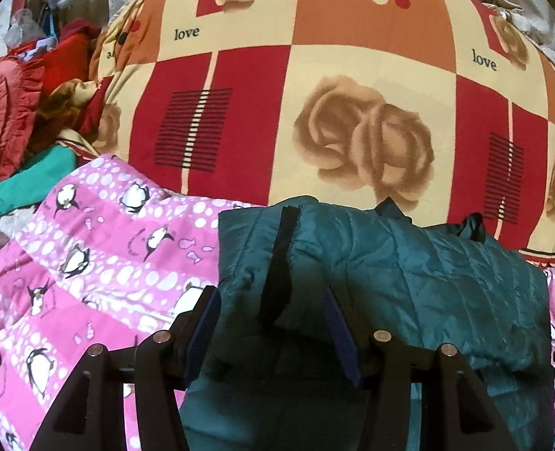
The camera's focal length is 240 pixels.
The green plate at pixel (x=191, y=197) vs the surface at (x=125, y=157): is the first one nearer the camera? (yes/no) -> not visible
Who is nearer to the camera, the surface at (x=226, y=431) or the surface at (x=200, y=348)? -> the surface at (x=200, y=348)
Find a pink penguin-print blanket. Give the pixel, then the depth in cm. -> (x=92, y=264), 21.3 centimeters
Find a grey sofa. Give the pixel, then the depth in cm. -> grey sofa not found
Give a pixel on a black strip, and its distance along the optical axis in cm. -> (x=283, y=256), 16.3 centimeters
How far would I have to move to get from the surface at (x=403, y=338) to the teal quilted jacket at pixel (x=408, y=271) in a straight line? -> about 6.2 centimeters
